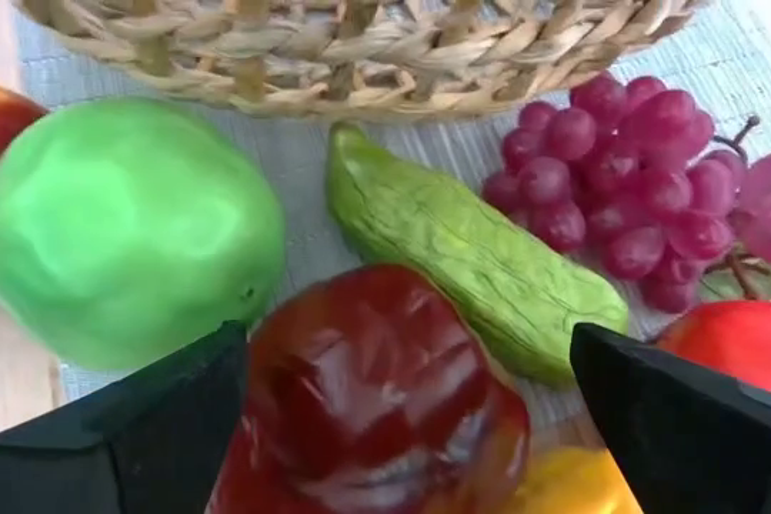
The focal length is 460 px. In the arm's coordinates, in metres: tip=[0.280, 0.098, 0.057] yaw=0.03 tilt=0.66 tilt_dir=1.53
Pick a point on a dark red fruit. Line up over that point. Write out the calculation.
Dark red fruit: pixel (370, 373)
Where the gripper would land: (416, 340)
Offset right in the picture ≈ -0.011 m
Offset up in the picture ≈ -0.009 m
Picture right, in the arm's axes = (cos(yaw), sin(yaw)) = (cos(0.03), sin(0.03)) = (1.000, 0.030)
Picture up, in the arm's axes = (-sin(yaw), cos(yaw)) = (-0.030, 1.000)
Move = offset right * picture right + offset up * picture up = -0.011 * (1.000, 0.030) + (-0.009) * (-0.030, 1.000) = (-0.011, -0.009) m
New position = tip + move = (0.280, 0.098) + (-0.011, -0.009) = (0.269, 0.089) m
Length of the move = sqrt((-0.011)^2 + (-0.009)^2) = 0.014 m
Lined up before moving (within 0.02 m)? 0.014 < 0.02, so yes
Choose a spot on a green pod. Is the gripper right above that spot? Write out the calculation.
Green pod: pixel (470, 250)
Where the gripper would land: (416, 340)
Offset right in the picture ≈ 0.023 m
Offset up in the picture ≈ 0.033 m
Picture right, in the arm's axes = (cos(yaw), sin(yaw)) = (cos(0.03), sin(0.03)) = (1.000, 0.030)
Picture up, in the arm's axes = (-sin(yaw), cos(yaw)) = (-0.030, 1.000)
Move = offset right * picture right + offset up * picture up = 0.023 * (1.000, 0.030) + 0.033 * (-0.030, 1.000) = (0.022, 0.034) m
New position = tip + move = (0.280, 0.098) + (0.022, 0.034) = (0.302, 0.132) m
Length of the move = sqrt(0.022^2 + 0.034^2) = 0.040 m
Lined up (within 0.02 m)? 0.040 >= 0.02, so no
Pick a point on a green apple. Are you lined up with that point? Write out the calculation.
Green apple: pixel (127, 227)
Where the gripper would land: (416, 340)
Offset right in the picture ≈ -0.069 m
Offset up in the picture ≈ 0.024 m
Picture right, in the arm's axes = (cos(yaw), sin(yaw)) = (cos(0.03), sin(0.03)) = (1.000, 0.030)
Picture up, in the arm's axes = (-sin(yaw), cos(yaw)) = (-0.030, 1.000)
Move = offset right * picture right + offset up * picture up = -0.069 * (1.000, 0.030) + 0.024 * (-0.030, 1.000) = (-0.070, 0.022) m
New position = tip + move = (0.280, 0.098) + (-0.070, 0.022) = (0.210, 0.120) m
Length of the move = sqrt((-0.070)^2 + 0.022^2) = 0.073 m
Lined up (within 0.02 m)? 0.073 >= 0.02, so no
